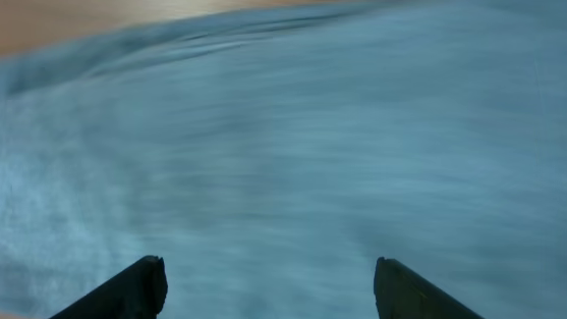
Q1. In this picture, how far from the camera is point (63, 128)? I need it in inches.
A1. I'd estimate 9.3 inches.

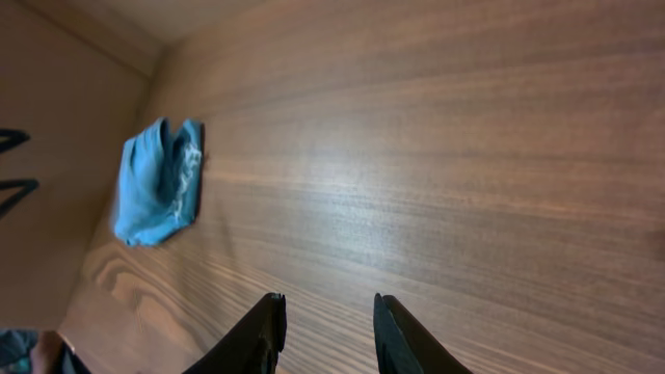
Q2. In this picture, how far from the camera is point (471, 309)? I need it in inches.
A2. I'd estimate 11.8 inches.

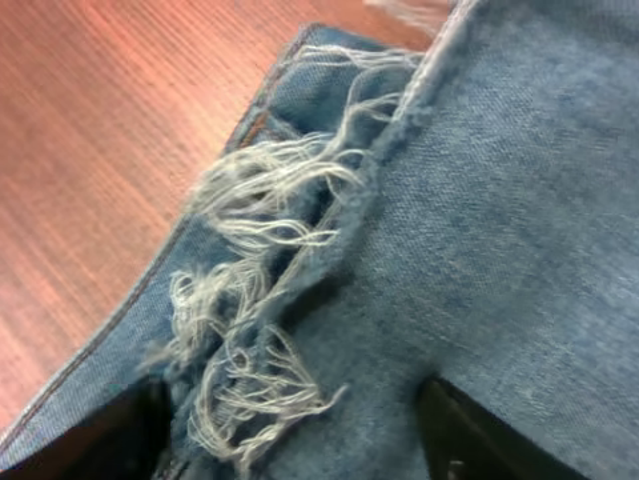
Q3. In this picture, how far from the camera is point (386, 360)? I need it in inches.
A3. I'd estimate 3.7 inches.

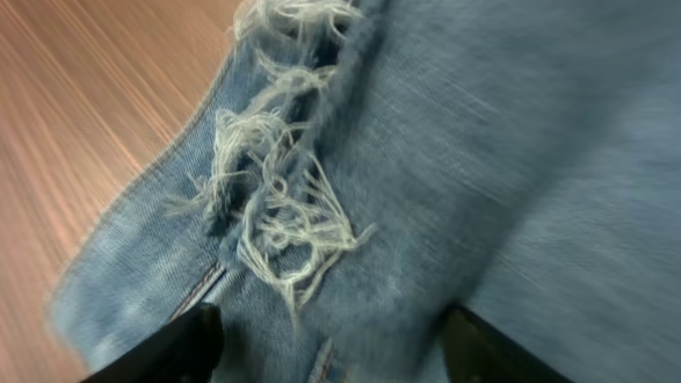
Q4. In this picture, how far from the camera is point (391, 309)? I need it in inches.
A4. I'd estimate 4.7 inches.

